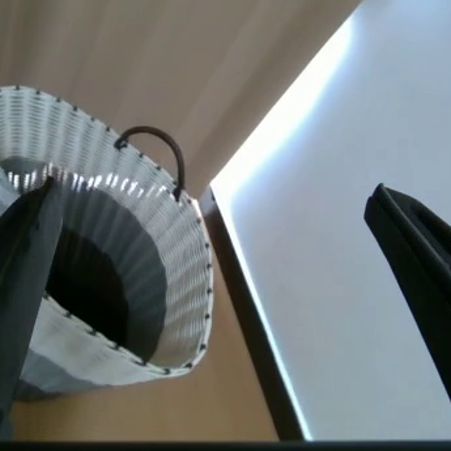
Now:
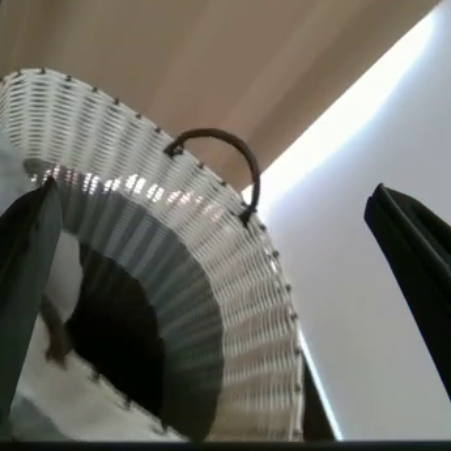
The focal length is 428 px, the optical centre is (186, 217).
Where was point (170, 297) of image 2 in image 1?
[132, 265]
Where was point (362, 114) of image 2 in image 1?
[298, 106]
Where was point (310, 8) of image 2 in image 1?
[242, 20]
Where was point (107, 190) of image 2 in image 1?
[76, 178]
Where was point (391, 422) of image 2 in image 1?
[336, 373]
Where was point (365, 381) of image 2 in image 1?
[314, 339]
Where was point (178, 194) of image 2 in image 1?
[129, 179]
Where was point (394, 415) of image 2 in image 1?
[337, 366]
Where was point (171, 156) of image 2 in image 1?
[119, 148]
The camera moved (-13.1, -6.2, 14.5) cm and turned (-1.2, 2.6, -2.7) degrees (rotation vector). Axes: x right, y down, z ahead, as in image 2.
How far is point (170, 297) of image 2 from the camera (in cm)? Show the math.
Same point in image 1: (132, 265)
Lens distortion: small
Without the rotation = (132, 265) rotated by (1.2, -2.6, 2.7) degrees = (110, 253)
Parallax in x = 110 - 170 = -60 px
Pixels from centre = 110 - 186 = -76 px
Depth = (focal length * move right - pixels from centre * move ahead) / parallax = (428 * (-13.1) - (-76) * 14.5) / (-60) = (-5606.8 - (-1102)) / (-60) = -4504.8 / (-60) = 75.1 cm
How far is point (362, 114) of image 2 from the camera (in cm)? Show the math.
Same point in image 1: (298, 106)
Lens distortion: small
Without the rotation = (298, 106) rotated by (1.2, -2.6, 2.7) degrees = (283, 103)
Parallax in x = 283 - 362 = -79 px
Pixels from centre = 283 - 186 = 97 px
Depth = (focal length * move right - pixels from centre * move ahead) / parallax = (428 * (-13.1) - 97 * 14.5) / (-79) = (-5606.8 - 1406.5) / (-79) = -7013.3 / (-79) = 88.8 cm
